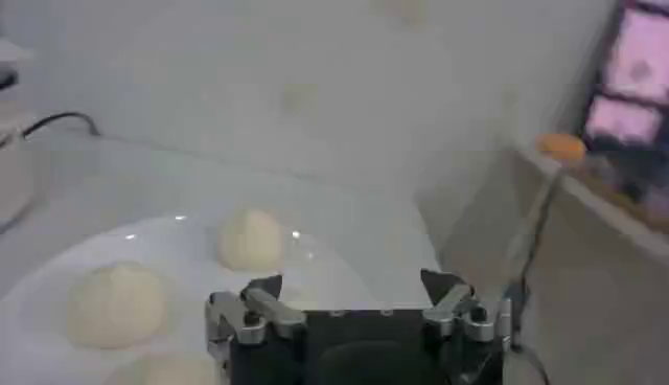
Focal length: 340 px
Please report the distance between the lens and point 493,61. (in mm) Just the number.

533

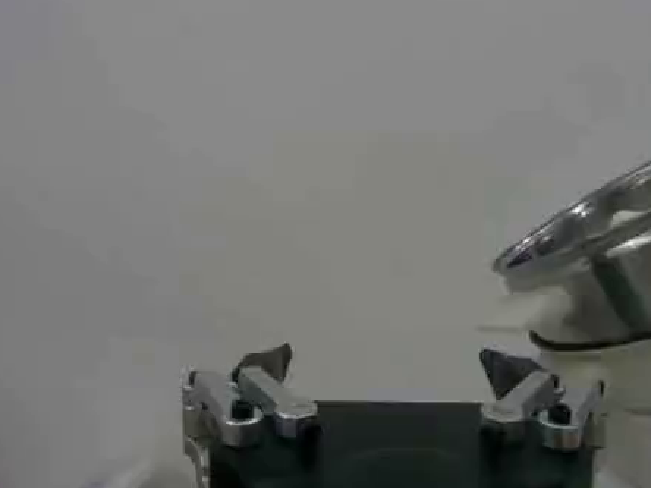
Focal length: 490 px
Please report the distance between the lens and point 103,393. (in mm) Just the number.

645

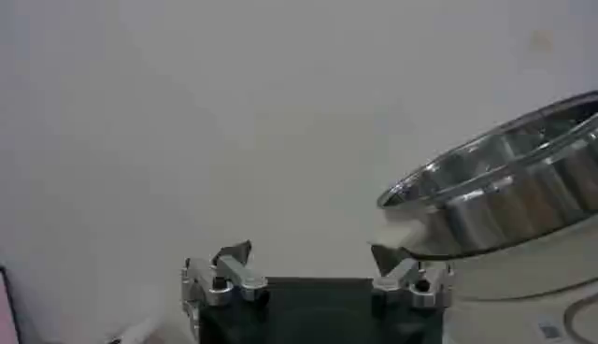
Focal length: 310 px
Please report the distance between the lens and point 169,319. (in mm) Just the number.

626

